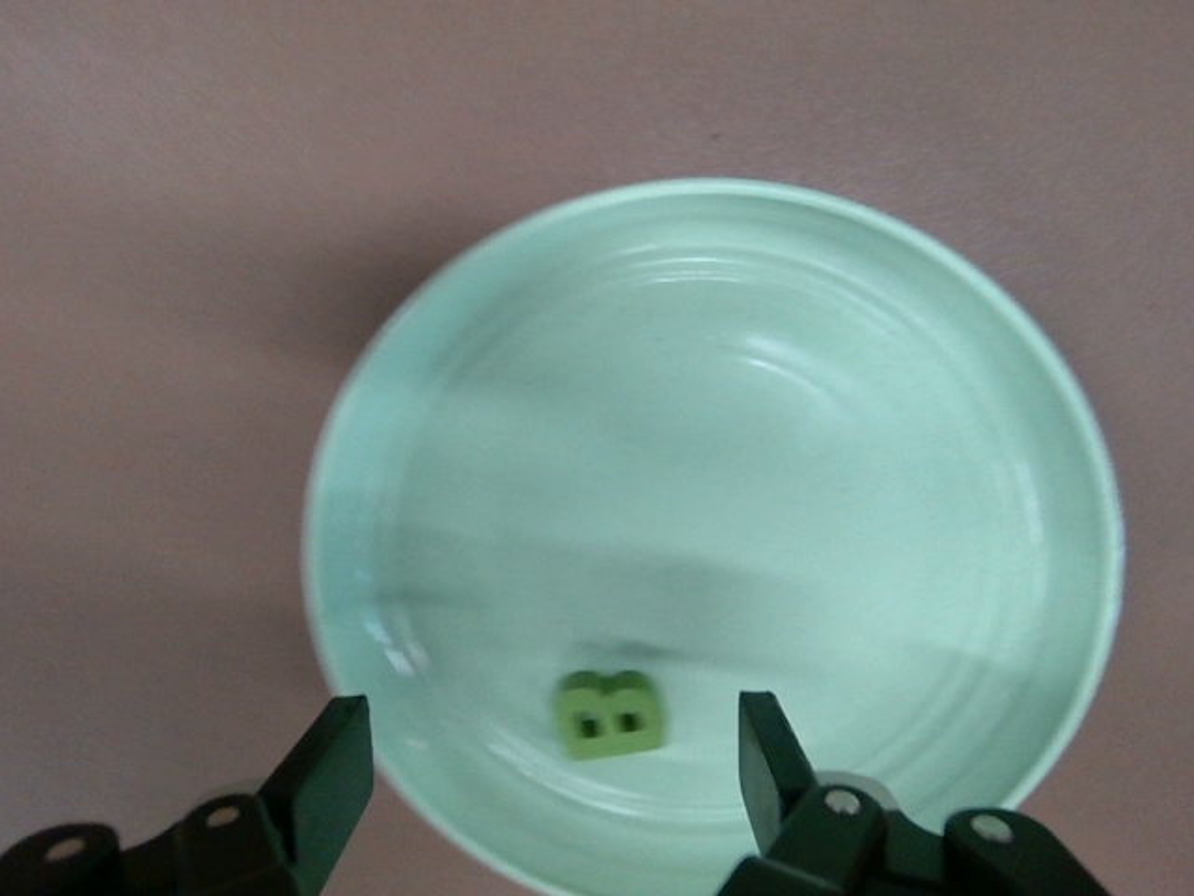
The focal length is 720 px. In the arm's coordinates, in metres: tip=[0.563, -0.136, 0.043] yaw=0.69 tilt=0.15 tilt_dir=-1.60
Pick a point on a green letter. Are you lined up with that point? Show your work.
Green letter: pixel (610, 714)
Spot straight below the gripper: (577, 625)
Error right in the picture ~ 0.010 m
Error up in the picture ~ -0.024 m
Picture right, in the arm's axes = (cos(yaw), sin(yaw)) = (cos(0.69), sin(0.69)) = (0.771, 0.637)
Picture up, in the arm's axes = (-sin(yaw), cos(yaw)) = (-0.637, 0.771)
Move = error right * picture right + error up * picture up = 0.010 * (0.771, 0.637) + (-0.024) * (-0.637, 0.771) = (0.023, -0.012) m
New position = tip + move = (0.563, -0.136) + (0.023, -0.012) = (0.586, -0.148) m
Length of the move = sqrt(0.023**2 + (-0.012)**2) = 0.026 m
Lined up (within 0.02 m)? 0.026 >= 0.02, so no
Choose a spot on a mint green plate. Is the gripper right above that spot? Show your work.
Mint green plate: pixel (747, 430)
Spot straight below the gripper: (577, 625)
Error right in the picture ~ 0.046 m
Error up in the picture ~ 0.057 m
Picture right, in the arm's axes = (cos(yaw), sin(yaw)) = (cos(0.69), sin(0.69)) = (0.771, 0.637)
Picture up, in the arm's axes = (-sin(yaw), cos(yaw)) = (-0.637, 0.771)
Move = error right * picture right + error up * picture up = 0.046 * (0.771, 0.637) + 0.057 * (-0.637, 0.771) = (-0.001, 0.073) m
New position = tip + move = (0.563, -0.136) + (-0.001, 0.073) = (0.562, -0.063) m
Length of the move = sqrt((-0.001)**2 + 0.073**2) = 0.073 m
Lined up (within 0.02 m)? 0.073 >= 0.02, so no
